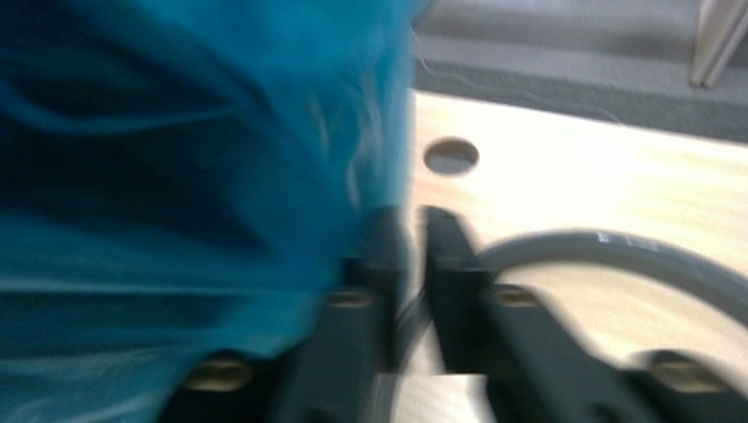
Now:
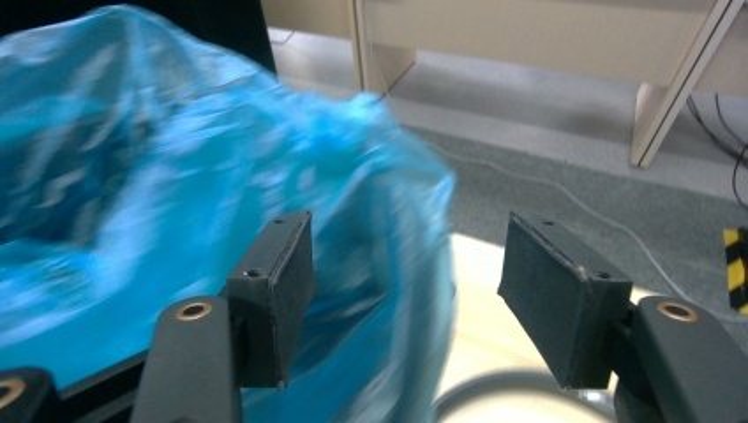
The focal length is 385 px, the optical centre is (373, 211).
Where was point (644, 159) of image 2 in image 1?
[709, 77]
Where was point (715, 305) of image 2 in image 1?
out of view
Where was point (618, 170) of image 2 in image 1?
[676, 91]
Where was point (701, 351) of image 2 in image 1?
on the gripper
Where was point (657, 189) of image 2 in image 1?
[724, 108]
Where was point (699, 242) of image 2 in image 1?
out of view
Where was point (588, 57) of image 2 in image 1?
out of view
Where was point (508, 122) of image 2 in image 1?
[546, 49]
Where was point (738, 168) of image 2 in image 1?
out of view
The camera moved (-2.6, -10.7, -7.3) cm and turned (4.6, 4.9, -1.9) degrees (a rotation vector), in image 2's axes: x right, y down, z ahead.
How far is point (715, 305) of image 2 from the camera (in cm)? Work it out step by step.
In image 1: out of view, so can't triangulate
Depth by eye ≈ 106.1 cm
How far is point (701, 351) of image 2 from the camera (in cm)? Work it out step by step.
In image 1: it moves with the camera, so can't triangulate
Depth by eye ≈ 5.6 cm
